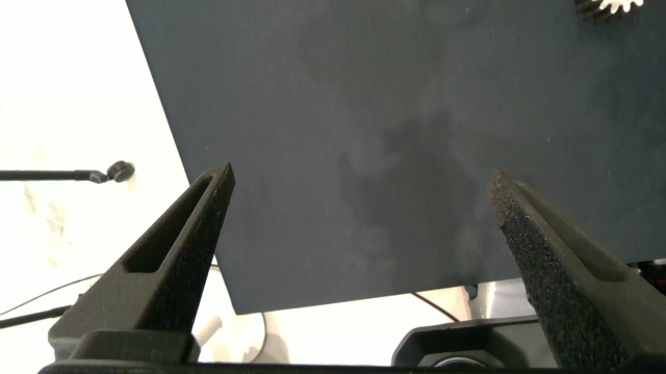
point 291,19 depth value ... 32.4 centimeters.
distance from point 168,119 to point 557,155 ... 39.5 centimeters.
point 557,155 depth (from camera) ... 29.8 centimeters.
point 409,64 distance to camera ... 31.0 centimeters.
